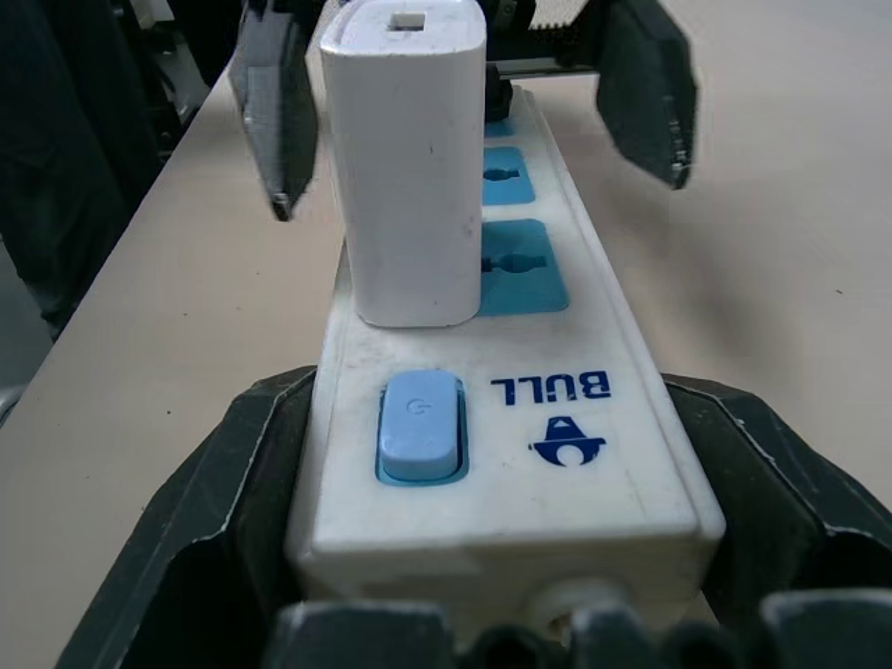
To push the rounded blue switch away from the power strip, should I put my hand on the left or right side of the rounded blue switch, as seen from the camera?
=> Right
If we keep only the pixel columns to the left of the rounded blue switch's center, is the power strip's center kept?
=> No
